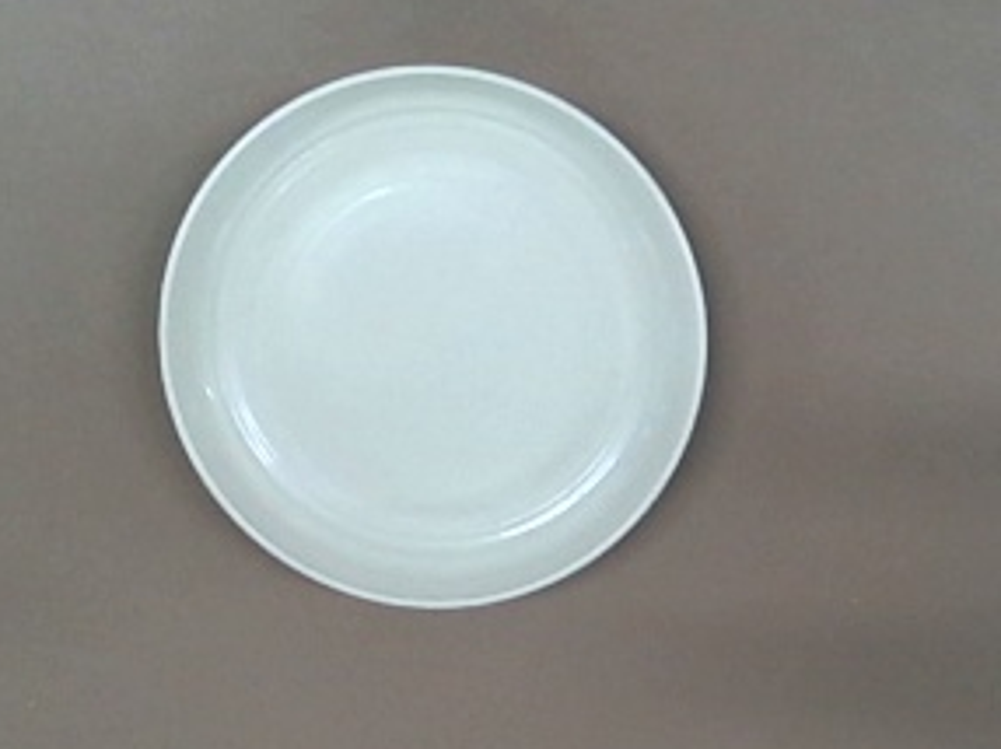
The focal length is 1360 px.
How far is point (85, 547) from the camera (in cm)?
54.1
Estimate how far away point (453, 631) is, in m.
0.548
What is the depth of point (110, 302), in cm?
51.5
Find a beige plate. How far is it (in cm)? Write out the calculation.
Location: (435, 337)
Endpoints: (159, 337), (708, 337)
Size in the image = 708 - 159 = 549 px
Physical size ≈ 20.0 cm
Distance = focal length * physical size / size in the image = 1360 * 20.0 / 549 = 49.5 cm
